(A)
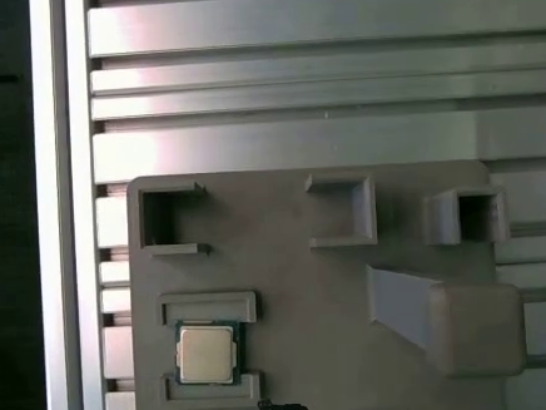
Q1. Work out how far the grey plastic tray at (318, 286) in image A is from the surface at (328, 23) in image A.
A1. 6.4 inches

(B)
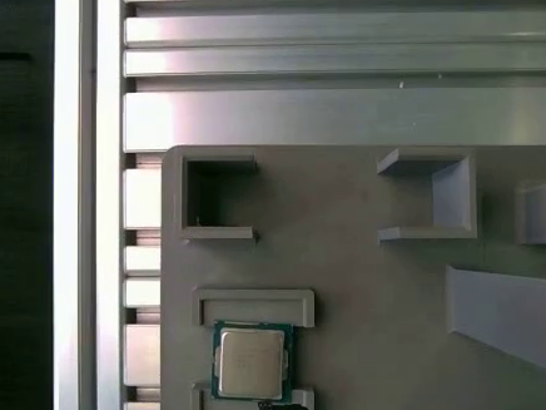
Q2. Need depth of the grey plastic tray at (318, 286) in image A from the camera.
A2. 11.6 inches

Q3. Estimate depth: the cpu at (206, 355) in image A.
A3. 10.9 inches

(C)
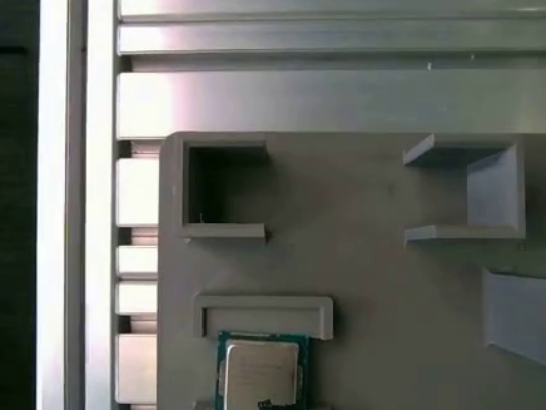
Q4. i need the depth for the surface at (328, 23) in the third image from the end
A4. 12.3 inches

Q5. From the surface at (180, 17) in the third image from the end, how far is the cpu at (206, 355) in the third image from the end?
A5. 8.2 inches

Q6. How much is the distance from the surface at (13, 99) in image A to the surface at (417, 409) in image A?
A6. 47.5 inches

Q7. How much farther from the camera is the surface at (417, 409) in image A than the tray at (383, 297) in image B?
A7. 1.8 inches

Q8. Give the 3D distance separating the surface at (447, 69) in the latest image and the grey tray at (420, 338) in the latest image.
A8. 4.8 inches

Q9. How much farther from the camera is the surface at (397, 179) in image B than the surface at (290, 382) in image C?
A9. 2.0 inches

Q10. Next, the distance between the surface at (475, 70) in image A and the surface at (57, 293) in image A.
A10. 11.5 inches

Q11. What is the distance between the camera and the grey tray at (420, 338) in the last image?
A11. 8.4 inches

